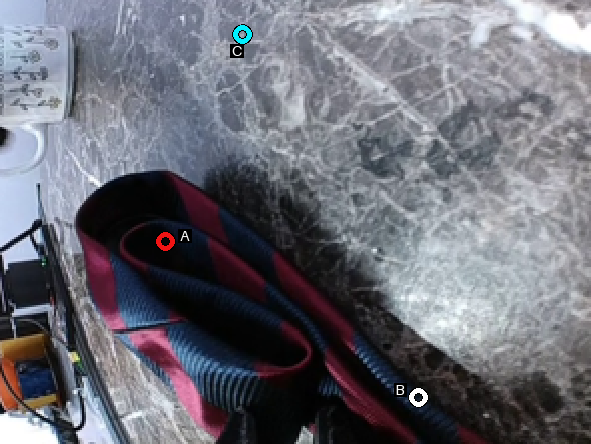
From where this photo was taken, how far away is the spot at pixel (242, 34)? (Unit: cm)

11.2 centimeters

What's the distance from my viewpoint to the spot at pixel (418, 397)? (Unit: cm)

7.6 centimeters

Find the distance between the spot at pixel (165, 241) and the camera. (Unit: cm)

12.1 centimeters

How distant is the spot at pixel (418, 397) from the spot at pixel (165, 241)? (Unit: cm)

8.1 centimeters

